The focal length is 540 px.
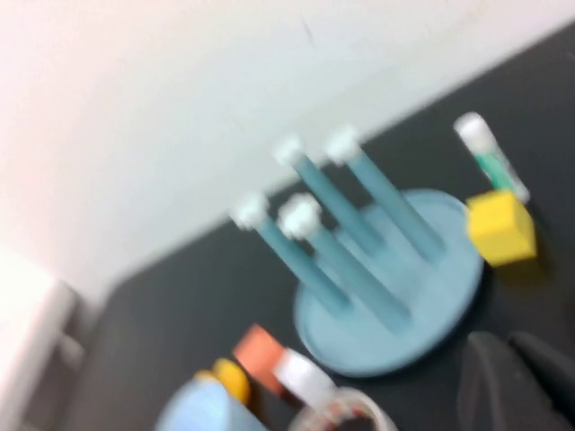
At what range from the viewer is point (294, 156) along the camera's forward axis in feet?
1.462

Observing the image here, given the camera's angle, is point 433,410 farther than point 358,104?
No

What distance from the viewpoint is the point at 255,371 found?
1.537 ft

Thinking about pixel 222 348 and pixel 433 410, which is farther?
pixel 222 348

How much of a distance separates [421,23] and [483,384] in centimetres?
57.4

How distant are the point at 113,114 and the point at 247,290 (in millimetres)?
298

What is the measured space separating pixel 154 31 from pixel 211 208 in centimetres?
27.0

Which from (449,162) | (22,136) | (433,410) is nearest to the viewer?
(433,410)

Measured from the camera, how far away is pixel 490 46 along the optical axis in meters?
0.610

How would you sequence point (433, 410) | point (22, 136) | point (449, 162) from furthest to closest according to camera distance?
1. point (22, 136)
2. point (449, 162)
3. point (433, 410)

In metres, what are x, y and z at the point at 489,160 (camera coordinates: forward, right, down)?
(0.425, 0.162, -0.048)

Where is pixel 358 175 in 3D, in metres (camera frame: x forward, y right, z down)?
(0.415, 0.059, -0.036)

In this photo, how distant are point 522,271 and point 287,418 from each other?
0.715 feet

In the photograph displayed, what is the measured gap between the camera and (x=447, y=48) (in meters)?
0.616

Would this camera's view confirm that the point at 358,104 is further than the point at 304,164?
Yes

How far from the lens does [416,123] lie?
613 mm

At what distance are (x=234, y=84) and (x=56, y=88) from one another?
0.746 ft

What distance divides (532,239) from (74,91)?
1.832ft

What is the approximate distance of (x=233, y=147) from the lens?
0.732 m

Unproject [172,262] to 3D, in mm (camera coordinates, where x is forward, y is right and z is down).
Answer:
(783, -156, 59)

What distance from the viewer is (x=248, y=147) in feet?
2.394

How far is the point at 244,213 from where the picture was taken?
0.426 metres

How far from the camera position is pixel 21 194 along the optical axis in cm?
81.1
